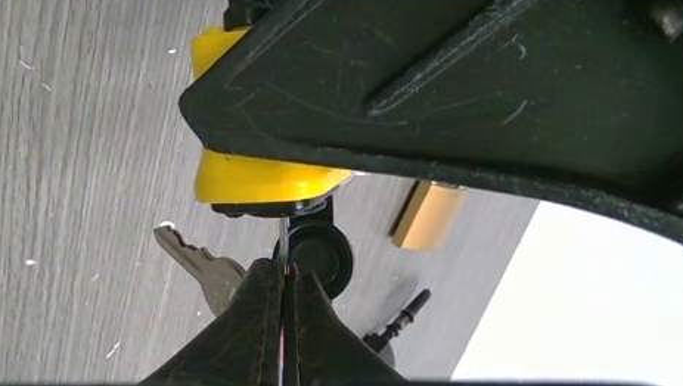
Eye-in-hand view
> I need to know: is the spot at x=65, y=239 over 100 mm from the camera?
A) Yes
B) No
A
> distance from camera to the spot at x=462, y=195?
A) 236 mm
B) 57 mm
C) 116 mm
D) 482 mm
D
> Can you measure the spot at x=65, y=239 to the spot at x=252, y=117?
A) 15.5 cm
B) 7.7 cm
A
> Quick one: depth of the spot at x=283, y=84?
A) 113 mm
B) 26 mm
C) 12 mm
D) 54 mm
A
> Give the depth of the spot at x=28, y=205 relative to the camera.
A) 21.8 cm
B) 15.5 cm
A
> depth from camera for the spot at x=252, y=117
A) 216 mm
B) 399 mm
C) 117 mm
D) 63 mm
C
